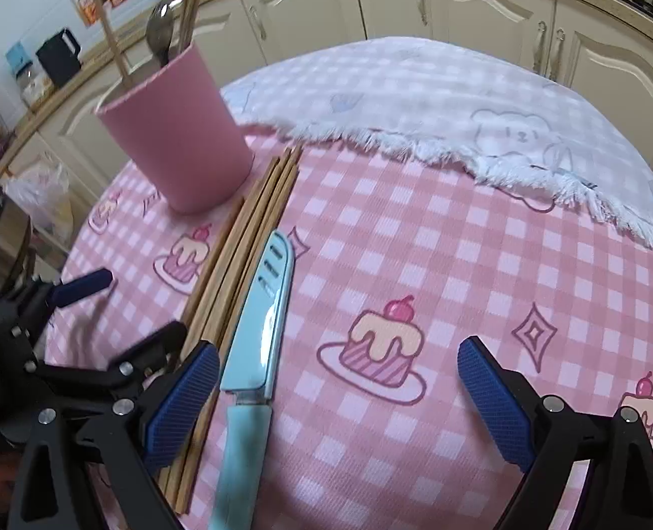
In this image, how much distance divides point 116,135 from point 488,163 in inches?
9.32

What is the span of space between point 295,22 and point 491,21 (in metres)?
0.698

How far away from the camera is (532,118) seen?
18.3 centimetres

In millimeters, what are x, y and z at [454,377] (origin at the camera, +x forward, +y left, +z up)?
(128, -58, -52)

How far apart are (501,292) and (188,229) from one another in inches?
8.24

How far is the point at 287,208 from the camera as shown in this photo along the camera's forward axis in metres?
0.198

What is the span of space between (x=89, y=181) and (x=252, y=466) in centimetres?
127.1

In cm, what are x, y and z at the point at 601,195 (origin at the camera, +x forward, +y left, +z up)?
(13.6, -17.5, 4.3)

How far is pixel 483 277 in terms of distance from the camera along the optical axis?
0.146 meters

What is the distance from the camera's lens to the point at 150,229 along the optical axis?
227 millimetres

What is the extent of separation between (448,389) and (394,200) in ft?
0.366

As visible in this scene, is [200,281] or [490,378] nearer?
[490,378]

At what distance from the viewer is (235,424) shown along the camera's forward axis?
0.440ft

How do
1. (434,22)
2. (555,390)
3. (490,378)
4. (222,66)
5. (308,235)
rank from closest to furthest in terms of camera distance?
(490,378) → (555,390) → (308,235) → (434,22) → (222,66)

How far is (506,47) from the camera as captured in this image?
0.509m

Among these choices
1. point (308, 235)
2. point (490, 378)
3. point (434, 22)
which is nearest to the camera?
point (490, 378)

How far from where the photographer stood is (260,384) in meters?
0.143

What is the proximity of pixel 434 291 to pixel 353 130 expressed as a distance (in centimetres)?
13.2

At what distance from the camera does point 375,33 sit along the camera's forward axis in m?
0.948

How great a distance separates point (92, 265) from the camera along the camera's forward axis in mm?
230

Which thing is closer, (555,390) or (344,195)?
(555,390)

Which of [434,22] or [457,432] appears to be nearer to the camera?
[457,432]

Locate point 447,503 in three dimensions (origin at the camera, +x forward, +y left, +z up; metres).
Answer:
(0.100, -0.052, -0.107)
